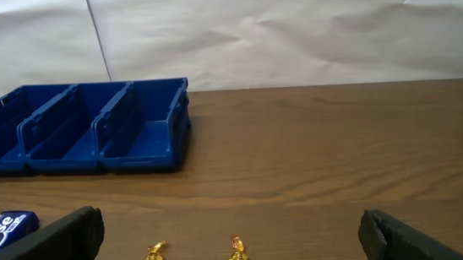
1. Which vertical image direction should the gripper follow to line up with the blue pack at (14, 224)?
Down
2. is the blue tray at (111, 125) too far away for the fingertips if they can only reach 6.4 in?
Yes
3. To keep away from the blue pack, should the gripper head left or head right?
Right
